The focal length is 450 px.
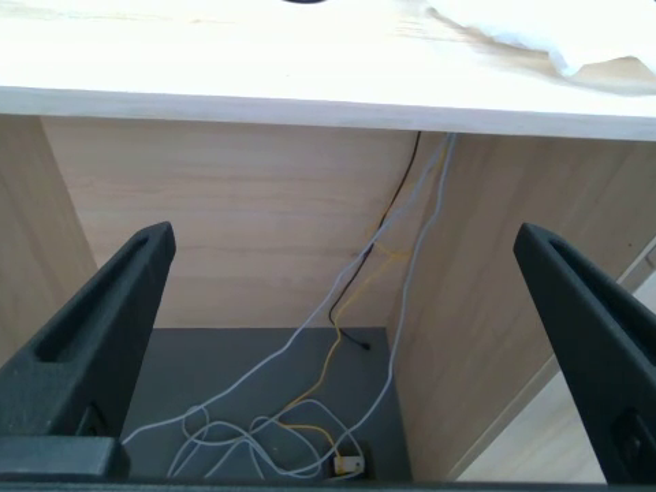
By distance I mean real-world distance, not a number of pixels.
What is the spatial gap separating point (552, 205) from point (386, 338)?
2.543 feet

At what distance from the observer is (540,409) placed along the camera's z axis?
622 mm

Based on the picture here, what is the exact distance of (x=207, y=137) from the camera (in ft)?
2.70

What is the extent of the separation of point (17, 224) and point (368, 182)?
2.029 ft

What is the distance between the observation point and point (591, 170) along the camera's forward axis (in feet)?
1.66

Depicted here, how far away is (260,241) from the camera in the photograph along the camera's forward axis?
1018mm

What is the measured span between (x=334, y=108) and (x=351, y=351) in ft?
3.47

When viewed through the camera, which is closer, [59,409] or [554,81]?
[59,409]

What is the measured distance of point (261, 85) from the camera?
242 mm

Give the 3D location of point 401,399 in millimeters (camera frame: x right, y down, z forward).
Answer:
(184, 388, 1141)

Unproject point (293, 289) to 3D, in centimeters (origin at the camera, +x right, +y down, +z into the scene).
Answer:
(-8.7, 11.0, 114.1)

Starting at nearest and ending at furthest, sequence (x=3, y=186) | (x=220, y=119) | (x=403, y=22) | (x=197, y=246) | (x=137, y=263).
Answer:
(x=137, y=263) < (x=220, y=119) < (x=403, y=22) < (x=3, y=186) < (x=197, y=246)

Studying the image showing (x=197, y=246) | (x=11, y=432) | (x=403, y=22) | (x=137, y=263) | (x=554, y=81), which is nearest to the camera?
(x=11, y=432)

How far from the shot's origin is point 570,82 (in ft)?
1.04

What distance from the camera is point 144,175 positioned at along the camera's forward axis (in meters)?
0.87

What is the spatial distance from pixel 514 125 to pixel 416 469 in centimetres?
97.0

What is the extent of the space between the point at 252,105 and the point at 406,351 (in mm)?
964

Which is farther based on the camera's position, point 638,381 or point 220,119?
point 220,119

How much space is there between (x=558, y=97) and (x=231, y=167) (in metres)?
0.67

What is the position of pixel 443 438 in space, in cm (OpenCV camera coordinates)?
(22.5, 37.6, 88.5)

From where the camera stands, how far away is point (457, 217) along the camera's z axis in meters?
0.83

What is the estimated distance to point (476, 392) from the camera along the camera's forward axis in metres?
0.75

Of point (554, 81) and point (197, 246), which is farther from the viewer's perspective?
point (197, 246)
